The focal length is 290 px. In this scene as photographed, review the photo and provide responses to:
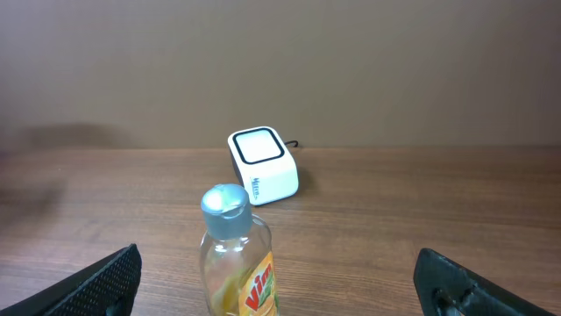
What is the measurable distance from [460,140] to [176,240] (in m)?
0.560

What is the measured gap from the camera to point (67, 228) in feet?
1.465

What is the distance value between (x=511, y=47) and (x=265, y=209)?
1.634ft

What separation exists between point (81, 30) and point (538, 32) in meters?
0.873

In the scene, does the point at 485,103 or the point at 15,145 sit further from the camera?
the point at 15,145

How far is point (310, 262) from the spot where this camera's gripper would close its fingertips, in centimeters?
26.2

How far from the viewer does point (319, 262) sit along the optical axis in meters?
0.337

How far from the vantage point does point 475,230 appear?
0.359 meters

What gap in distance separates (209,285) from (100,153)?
68.7cm

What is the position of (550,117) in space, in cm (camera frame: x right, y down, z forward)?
(50.4, -7.4, 52.0)

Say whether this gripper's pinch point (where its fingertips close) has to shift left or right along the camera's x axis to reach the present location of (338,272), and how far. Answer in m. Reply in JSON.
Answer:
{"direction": "right", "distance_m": 0.069}

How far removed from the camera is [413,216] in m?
0.395

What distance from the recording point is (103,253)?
1.263 ft

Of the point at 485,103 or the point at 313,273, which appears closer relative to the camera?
the point at 313,273

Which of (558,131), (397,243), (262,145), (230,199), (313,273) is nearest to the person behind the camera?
(230,199)

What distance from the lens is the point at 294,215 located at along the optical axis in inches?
16.62

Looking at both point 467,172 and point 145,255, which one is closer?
point 145,255

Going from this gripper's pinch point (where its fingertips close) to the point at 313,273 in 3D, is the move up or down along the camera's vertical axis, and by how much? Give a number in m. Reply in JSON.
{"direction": "down", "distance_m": 0.097}

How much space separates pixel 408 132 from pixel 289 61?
11.15 inches

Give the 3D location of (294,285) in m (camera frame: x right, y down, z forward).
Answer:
(0.018, 0.140, 0.310)

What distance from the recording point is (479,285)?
0.067 metres

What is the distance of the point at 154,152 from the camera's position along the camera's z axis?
2.293ft

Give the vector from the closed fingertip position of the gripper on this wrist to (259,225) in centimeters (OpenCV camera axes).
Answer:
(-1.3, 1.2, 10.3)

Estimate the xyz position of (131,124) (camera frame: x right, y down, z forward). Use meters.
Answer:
(-0.362, -0.082, 0.702)

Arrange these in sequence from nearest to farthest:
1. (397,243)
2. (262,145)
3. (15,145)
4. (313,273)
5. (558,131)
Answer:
(313,273) < (397,243) < (262,145) < (558,131) < (15,145)

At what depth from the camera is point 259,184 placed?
0.439 meters

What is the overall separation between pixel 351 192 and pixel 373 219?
0.073 meters
